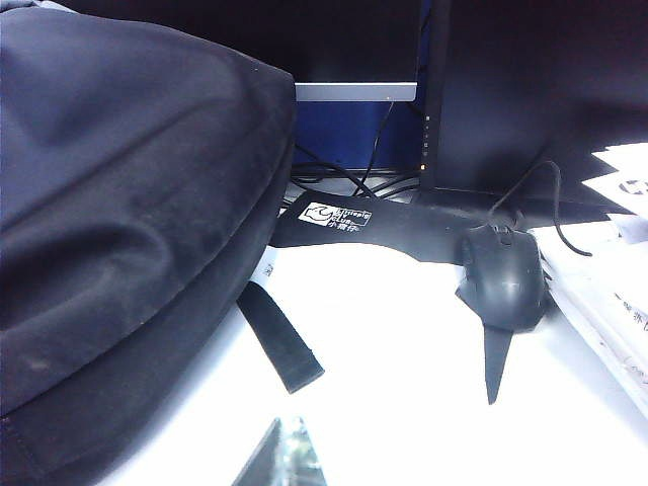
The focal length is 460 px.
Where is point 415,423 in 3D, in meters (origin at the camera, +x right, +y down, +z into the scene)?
(0.052, 0.109, 0.277)

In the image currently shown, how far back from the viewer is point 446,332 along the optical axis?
34.6 cm

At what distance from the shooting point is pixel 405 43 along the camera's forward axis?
0.421m

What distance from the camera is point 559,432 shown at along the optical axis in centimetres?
27.1

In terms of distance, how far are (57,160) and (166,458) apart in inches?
6.77

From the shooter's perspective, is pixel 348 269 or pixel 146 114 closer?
pixel 146 114

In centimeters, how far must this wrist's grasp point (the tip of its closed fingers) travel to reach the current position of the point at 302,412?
20.1

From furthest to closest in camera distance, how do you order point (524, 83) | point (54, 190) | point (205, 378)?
1. point (524, 83)
2. point (205, 378)
3. point (54, 190)

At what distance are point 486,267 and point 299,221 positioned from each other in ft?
0.688

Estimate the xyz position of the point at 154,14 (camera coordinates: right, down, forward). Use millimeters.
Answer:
(-148, -192, 392)

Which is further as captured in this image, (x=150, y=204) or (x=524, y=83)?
(x=524, y=83)

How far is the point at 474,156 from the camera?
1.603ft

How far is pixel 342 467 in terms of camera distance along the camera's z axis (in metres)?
0.253

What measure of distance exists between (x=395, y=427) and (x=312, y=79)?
317 mm

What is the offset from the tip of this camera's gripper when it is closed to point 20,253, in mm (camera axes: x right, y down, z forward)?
(-126, -32, 107)

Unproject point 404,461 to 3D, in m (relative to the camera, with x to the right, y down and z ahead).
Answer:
(0.041, 0.122, 0.256)

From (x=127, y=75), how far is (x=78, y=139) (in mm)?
50

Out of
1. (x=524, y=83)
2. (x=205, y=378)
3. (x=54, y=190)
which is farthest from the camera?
(x=524, y=83)

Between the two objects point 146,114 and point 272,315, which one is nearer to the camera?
point 146,114

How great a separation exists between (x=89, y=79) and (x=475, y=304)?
1.006ft

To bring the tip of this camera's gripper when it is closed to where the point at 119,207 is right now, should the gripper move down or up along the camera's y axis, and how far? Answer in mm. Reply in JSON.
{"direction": "up", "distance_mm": 54}

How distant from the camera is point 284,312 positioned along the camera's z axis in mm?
366

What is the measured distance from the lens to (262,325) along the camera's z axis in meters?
0.353

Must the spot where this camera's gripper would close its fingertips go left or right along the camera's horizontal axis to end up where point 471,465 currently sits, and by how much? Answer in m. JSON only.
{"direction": "right", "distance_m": 0.087}

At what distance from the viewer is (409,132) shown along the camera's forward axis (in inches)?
23.96

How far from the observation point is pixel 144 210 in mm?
237

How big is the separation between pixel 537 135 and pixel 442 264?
16.8 centimetres
